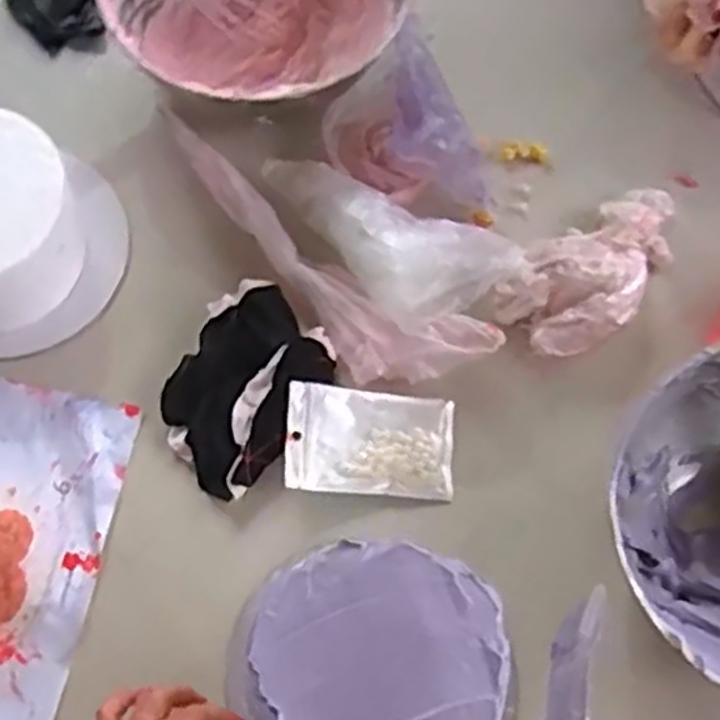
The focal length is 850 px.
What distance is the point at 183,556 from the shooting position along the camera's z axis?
605 millimetres

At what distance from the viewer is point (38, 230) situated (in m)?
0.629

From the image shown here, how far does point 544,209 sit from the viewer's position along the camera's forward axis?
758mm

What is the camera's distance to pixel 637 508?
2.062 ft

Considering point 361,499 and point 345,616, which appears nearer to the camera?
point 345,616

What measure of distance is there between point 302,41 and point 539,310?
1.060ft

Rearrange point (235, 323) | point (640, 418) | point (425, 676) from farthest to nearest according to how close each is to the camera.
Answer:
1. point (235, 323)
2. point (640, 418)
3. point (425, 676)

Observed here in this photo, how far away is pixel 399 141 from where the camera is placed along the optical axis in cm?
74.6

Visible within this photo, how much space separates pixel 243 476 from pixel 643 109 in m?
0.474

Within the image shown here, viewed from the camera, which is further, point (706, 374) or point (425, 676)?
point (706, 374)

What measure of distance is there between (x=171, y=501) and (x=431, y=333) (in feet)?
0.762

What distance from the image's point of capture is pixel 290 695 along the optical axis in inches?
18.97

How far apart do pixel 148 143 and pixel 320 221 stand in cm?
17.0

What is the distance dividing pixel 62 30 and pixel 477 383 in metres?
0.497

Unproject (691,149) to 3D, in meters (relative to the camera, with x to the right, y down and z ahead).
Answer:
(0.278, -0.173, 0.805)

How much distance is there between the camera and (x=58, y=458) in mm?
631

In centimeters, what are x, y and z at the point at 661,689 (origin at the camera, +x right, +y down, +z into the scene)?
(21.2, 23.4, 60.4)

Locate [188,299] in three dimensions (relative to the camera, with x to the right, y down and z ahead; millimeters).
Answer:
(-136, -46, 678)

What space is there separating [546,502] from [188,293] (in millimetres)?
321

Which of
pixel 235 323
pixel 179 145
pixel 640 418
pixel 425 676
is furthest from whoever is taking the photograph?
pixel 179 145

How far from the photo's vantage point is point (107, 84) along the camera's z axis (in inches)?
31.29

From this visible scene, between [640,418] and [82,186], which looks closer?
[640,418]

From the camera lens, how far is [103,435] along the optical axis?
0.642m
